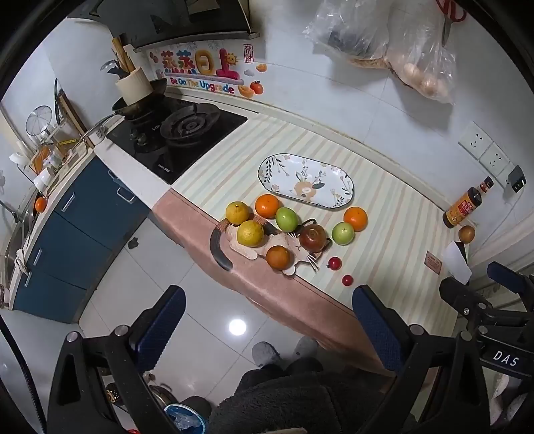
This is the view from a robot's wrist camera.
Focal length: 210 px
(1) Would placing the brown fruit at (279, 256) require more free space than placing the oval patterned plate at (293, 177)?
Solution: No.
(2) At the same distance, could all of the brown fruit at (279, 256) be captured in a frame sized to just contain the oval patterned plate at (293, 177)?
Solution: Yes.
